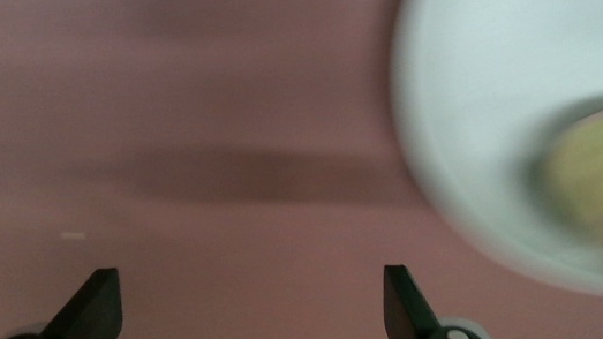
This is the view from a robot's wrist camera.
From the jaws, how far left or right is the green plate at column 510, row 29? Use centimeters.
11.6 cm right.
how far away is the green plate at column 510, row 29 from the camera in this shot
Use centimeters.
~20.3 cm.
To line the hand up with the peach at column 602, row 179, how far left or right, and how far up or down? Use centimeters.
15.1 cm right; 2.7 cm up.
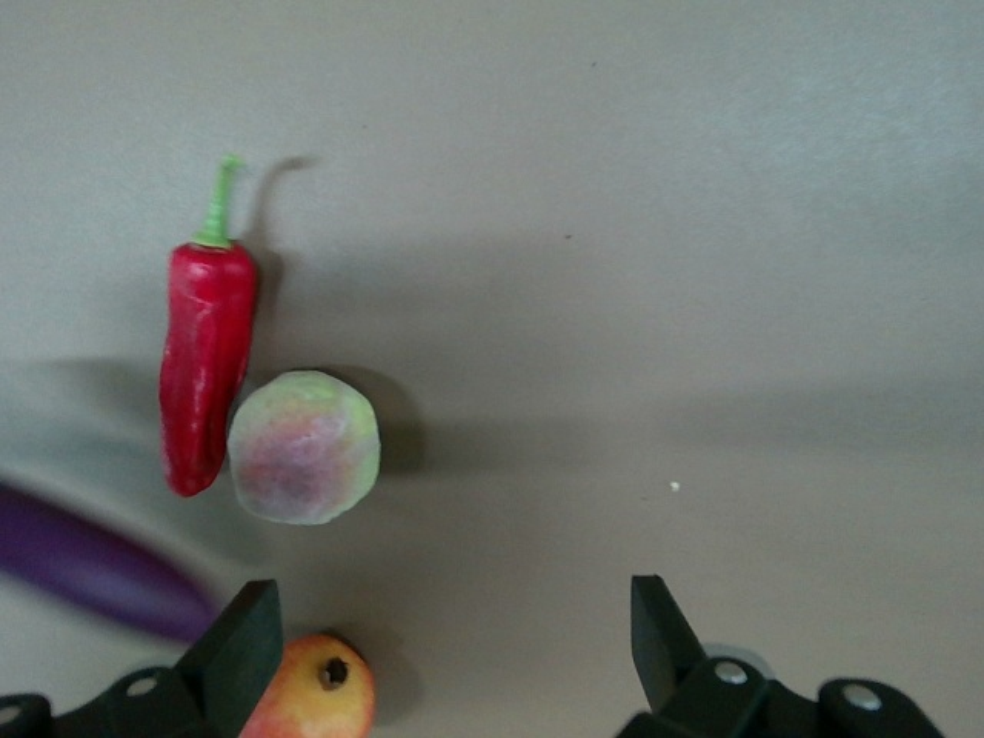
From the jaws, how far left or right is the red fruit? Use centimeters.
8.8 cm left.
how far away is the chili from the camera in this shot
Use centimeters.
~29.5 cm.
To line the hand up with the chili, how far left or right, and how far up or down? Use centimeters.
13.3 cm left; 4.5 cm up.
